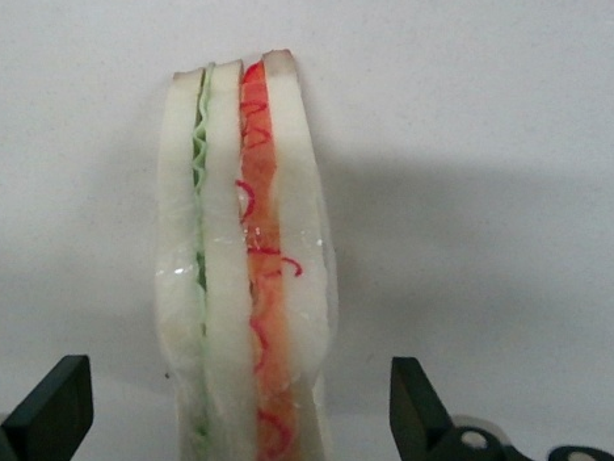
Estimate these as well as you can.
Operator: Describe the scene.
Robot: A sandwich in clear wrapping sits on a plain, pale surface, showing layers of white bread with green and orange-red fillings and thin red shreds. Two black gripper jaws are open on either side at the bottom of the view. A soft shadow falls to the right of the sandwich.
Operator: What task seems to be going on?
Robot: The gripper seems to be lining up to pick up a wrapped sandwich.
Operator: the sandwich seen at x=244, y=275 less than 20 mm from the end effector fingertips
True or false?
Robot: false
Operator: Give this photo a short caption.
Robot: Wrapped sandwich between gripper jaws
